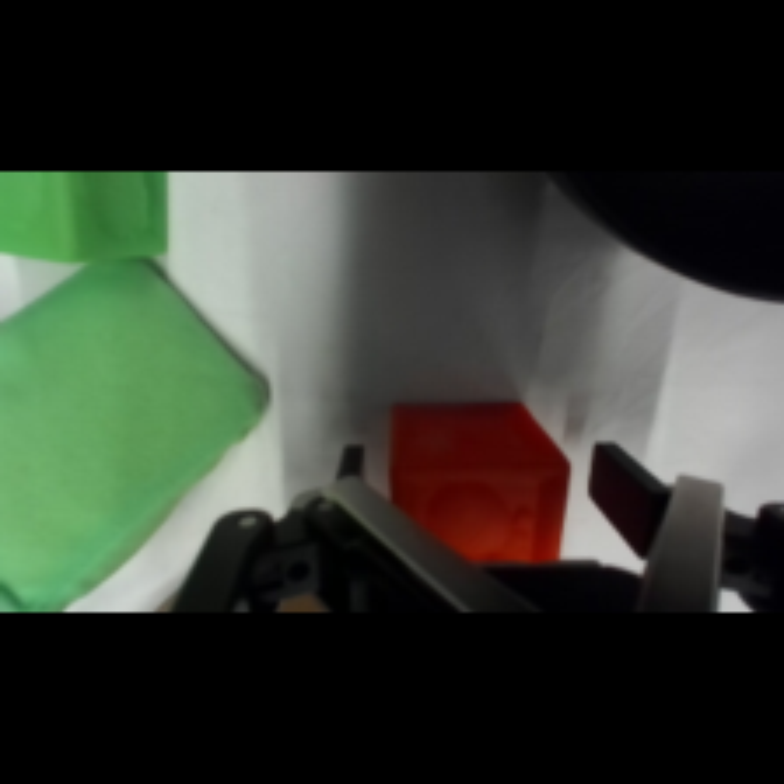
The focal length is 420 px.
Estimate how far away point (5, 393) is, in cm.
12.6
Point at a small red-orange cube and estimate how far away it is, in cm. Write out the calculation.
Position in the image: (477, 484)
Opposite edges: (390, 483), (568, 483)
Apparent span = 568 - 390 = 178 px
Real span ≈ 5.7 cm
Depth = focal length × real span / apparent span = 420 × 5.7 / 178 = 13.4 cm
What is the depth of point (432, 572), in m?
0.08
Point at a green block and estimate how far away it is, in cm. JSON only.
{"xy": [106, 421], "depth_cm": 13.5}
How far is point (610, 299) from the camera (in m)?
0.17
